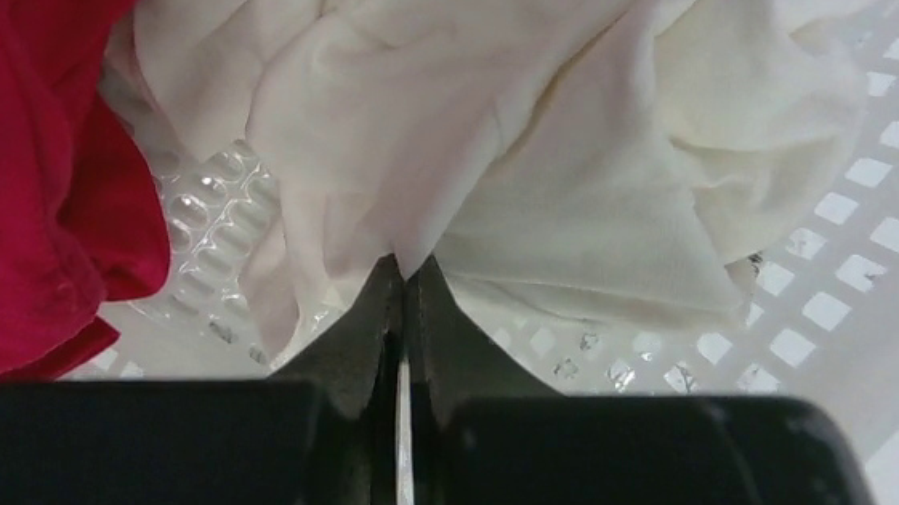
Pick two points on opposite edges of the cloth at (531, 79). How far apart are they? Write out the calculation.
Real span ≈ 16.8 cm
Edge pixels: (143, 79), (862, 79)
Span in pixels = 862 − 143 = 719 px
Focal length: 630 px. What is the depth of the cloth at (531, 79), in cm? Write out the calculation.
Distance = focal length × real span ÷ span in pixels = 630 × 16.8 ÷ 719 = 14.7 cm
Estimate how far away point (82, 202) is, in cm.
17.2
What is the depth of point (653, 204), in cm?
13.2
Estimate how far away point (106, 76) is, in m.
0.179
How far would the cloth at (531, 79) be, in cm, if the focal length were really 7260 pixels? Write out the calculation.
Distance = focal length × real span ÷ span in pixels = 7260 × 16.8 ÷ 719 = 169.6 cm
